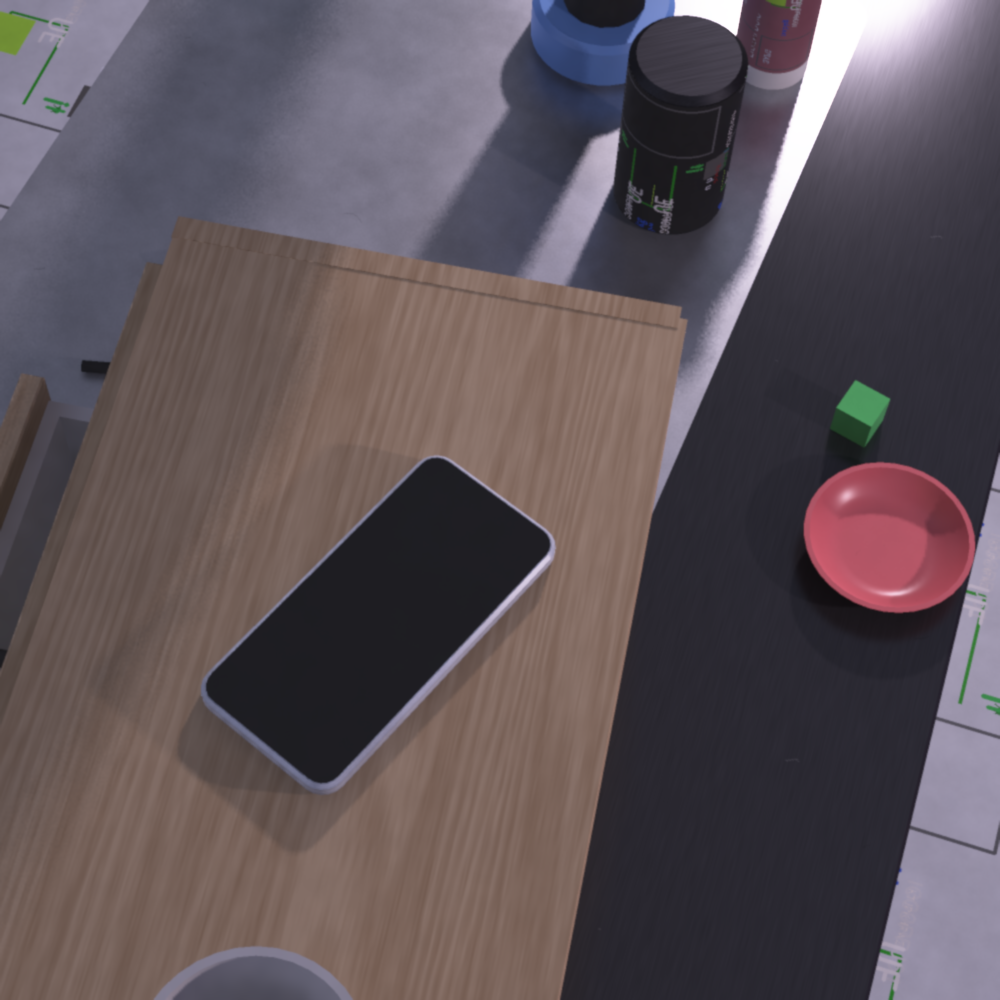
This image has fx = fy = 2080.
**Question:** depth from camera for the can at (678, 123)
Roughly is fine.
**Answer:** 114 cm.

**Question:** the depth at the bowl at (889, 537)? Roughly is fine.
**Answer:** 113 cm.

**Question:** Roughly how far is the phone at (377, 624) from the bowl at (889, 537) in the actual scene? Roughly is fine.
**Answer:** 41 cm.

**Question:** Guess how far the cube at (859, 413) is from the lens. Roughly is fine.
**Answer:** 114 cm.

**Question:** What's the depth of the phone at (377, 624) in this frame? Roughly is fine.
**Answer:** 81 cm.

